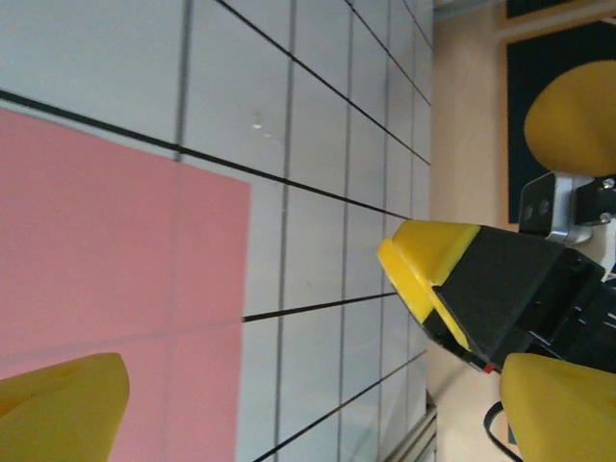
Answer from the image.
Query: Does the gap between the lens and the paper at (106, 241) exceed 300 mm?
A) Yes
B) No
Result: B
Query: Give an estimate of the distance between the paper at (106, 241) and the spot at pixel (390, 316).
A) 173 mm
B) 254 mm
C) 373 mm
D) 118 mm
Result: C
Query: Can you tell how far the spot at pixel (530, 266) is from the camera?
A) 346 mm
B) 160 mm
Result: B
